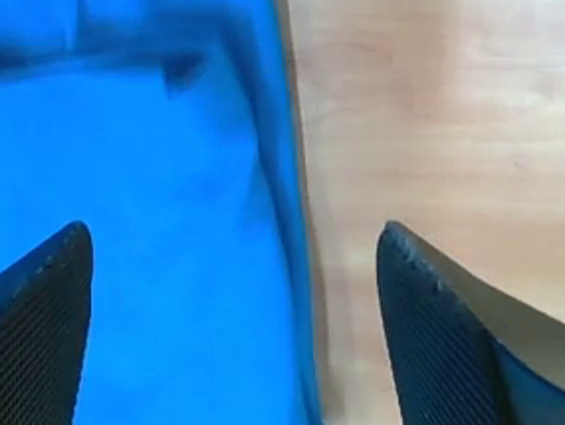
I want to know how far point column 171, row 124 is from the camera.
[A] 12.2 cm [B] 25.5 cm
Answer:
B
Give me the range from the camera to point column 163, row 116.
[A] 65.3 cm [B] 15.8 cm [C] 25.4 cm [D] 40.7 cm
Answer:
C
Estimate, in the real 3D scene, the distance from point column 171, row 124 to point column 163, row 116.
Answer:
0.4 cm.
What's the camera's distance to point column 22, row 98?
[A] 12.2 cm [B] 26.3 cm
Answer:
B
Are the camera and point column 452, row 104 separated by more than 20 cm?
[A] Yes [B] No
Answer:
A
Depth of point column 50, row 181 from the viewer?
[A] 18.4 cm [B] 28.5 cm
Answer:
B
